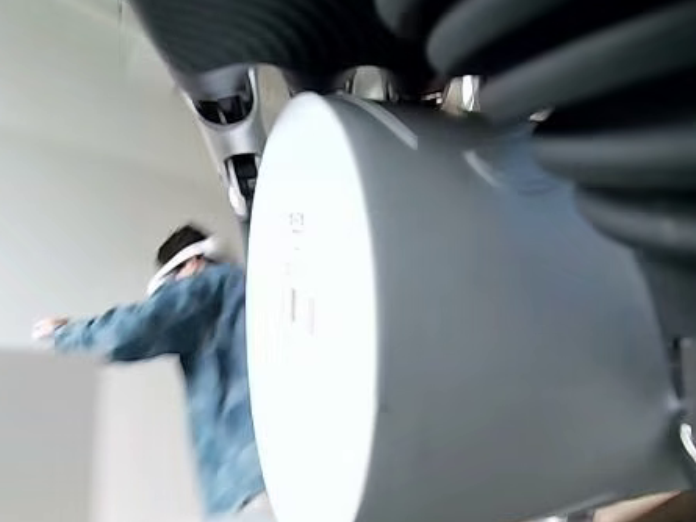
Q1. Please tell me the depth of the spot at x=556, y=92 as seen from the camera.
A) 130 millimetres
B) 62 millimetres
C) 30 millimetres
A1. B) 62 millimetres

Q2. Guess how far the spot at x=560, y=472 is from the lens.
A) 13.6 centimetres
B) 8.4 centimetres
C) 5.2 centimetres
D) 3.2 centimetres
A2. B) 8.4 centimetres

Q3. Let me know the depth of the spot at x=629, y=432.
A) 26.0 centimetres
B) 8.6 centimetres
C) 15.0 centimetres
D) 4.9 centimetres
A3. B) 8.6 centimetres

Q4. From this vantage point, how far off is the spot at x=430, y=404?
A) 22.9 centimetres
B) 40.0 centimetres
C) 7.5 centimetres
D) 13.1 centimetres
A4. C) 7.5 centimetres

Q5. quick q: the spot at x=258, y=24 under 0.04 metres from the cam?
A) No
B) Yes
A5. A) No

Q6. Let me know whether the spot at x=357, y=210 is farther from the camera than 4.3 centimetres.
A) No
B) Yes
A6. B) Yes

